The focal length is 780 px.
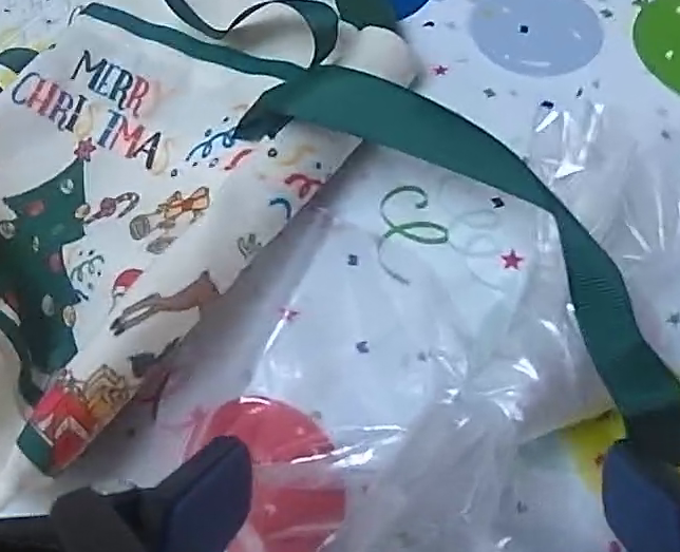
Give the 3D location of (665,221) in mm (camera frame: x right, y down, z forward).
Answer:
(89, -15, 202)

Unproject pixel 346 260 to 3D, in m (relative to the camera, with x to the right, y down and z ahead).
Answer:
(0.002, -0.005, 0.227)

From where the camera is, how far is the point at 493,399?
16.5cm

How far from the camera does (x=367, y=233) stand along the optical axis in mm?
228

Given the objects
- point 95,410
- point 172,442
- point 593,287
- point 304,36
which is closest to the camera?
point 593,287

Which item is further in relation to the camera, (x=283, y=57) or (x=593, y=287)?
(x=283, y=57)

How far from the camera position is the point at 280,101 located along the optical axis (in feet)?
0.67

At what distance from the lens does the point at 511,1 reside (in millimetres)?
251

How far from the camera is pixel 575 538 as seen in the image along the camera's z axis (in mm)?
175

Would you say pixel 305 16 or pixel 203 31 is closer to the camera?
pixel 305 16

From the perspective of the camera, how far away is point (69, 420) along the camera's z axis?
0.18 m

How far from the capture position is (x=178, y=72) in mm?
254

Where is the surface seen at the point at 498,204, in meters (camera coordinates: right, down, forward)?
(0.045, -0.020, 0.219)

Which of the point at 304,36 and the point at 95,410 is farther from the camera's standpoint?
the point at 304,36

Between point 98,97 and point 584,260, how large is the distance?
0.17 meters

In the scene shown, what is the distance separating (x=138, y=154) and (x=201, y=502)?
16.4cm

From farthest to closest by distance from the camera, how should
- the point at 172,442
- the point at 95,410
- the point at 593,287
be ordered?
the point at 172,442 > the point at 95,410 > the point at 593,287

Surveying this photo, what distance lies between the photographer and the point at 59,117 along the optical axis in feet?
0.85

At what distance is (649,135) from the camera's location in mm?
214

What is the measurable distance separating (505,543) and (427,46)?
6.25 inches

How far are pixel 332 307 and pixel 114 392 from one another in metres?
0.07

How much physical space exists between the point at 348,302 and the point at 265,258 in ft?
0.10

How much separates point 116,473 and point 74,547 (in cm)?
14.7
